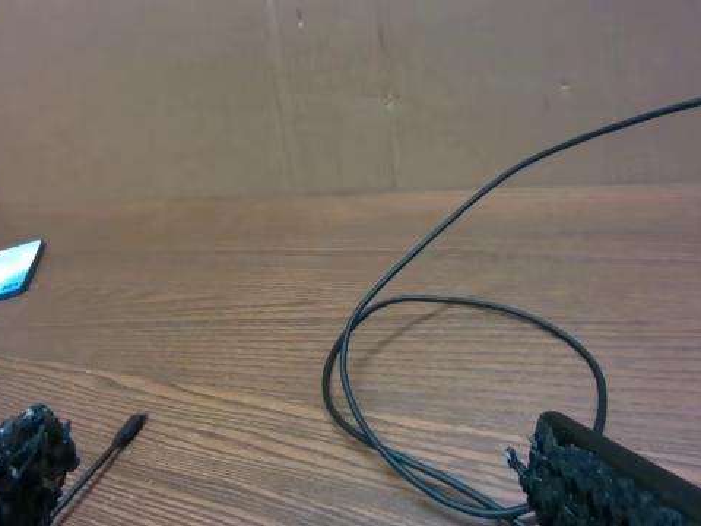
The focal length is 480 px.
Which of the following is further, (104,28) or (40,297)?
(104,28)

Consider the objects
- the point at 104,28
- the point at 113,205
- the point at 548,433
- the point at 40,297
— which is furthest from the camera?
the point at 113,205

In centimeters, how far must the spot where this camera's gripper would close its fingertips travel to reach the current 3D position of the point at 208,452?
24.9

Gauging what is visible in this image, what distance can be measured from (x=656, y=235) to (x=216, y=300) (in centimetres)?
42.0

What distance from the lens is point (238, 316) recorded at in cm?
44.3

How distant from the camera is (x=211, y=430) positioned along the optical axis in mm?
325

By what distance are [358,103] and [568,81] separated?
0.771 ft

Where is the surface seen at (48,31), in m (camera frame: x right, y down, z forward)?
(-0.462, -0.356, 0.677)

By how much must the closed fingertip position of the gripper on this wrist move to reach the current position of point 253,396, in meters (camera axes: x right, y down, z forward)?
(-0.063, 0.065, 0.254)

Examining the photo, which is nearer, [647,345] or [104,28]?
[647,345]

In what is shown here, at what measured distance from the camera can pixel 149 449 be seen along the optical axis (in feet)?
1.042

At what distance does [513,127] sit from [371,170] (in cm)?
17.9

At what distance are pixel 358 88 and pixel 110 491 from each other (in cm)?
50.2

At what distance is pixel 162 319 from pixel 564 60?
496 mm

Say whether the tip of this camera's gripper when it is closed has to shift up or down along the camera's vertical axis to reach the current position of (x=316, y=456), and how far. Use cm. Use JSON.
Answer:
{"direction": "down", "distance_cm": 8.8}

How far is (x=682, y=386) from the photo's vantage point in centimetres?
31.3

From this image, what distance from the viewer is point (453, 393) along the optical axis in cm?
32.9

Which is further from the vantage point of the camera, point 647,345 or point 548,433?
point 647,345

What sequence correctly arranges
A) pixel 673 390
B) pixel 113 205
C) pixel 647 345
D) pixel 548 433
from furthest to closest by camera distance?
pixel 113 205 > pixel 647 345 > pixel 673 390 > pixel 548 433

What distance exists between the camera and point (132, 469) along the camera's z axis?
304 millimetres

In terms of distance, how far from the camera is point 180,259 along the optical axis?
1.849ft

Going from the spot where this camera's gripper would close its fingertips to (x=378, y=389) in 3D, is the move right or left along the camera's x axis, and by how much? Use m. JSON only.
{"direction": "right", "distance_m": 0.029}

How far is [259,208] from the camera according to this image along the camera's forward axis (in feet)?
2.187

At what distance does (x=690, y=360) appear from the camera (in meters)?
0.329

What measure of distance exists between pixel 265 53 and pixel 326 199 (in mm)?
206

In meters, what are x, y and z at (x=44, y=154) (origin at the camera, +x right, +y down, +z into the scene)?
(-0.552, -0.197, 0.800)

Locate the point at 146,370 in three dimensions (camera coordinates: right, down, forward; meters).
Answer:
(-0.175, 0.092, 0.391)
